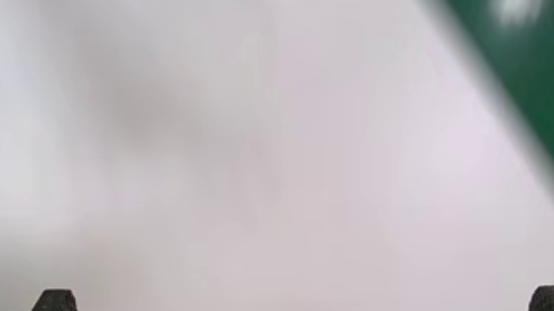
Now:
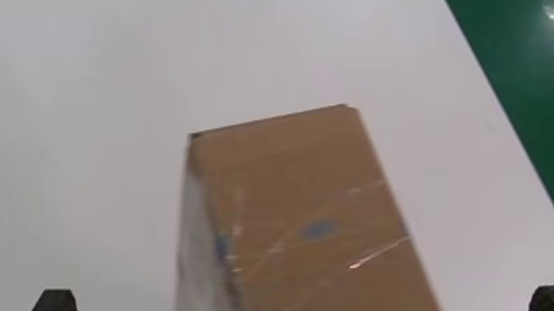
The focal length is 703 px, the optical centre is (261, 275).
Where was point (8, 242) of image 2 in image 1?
out of view
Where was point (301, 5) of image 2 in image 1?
[496, 238]
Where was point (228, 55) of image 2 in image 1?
[430, 289]
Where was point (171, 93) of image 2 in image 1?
out of view
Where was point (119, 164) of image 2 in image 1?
out of view
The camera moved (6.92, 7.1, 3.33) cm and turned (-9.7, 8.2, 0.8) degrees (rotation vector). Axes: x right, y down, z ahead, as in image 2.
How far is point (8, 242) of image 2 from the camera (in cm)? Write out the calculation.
Match in image 1: out of view, so can't triangulate
Estimated depth ≈ 41.1 cm
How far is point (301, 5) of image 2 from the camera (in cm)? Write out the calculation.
Match in image 1: (496, 238)
Lens distortion: small
Corrected for the turn = (496, 238) rotated by (9.7, -8.2, -0.8) degrees = (391, 117)
Disparity in y = 117 - 5 = 112 px
Pixels from centre = 117 - 275 = -158 px
Depth = (focal length · move down - pixels from centre · move ahead) / disparity = (703 · 7.1 - (-158) · 3.33) / 112 = (4991.3 - (-526.14)) / 112 = 5517.44 / 112 = 49.3 cm
